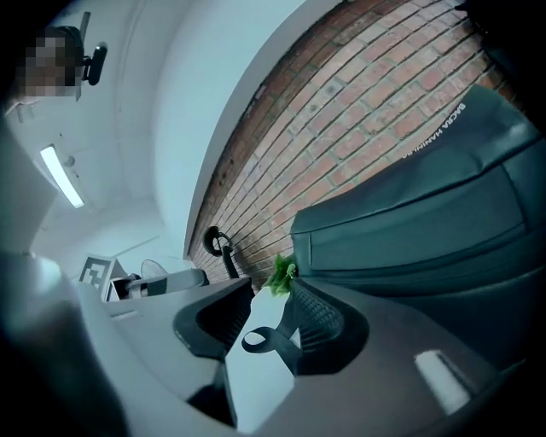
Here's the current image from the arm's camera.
Q: Depth order question: does point <304, 178> come after point <182, 194> going away from the camera?
A: No.
Q: Which one's nearer, point <165, 230> or point <269, 169>?
A: point <269, 169>
Q: Find the distance between point <235, 234> and point <304, 178>. In centimeters, please. Number only.
A: 61.0
Q: Give me the range from the camera to point <235, 234>. In centimeters, please. Number only.
A: 86.4
Q: Tell me how far into the scene point <229, 109> sits, measured from the camera. In centimeters, please. Number only.
A: 40.5
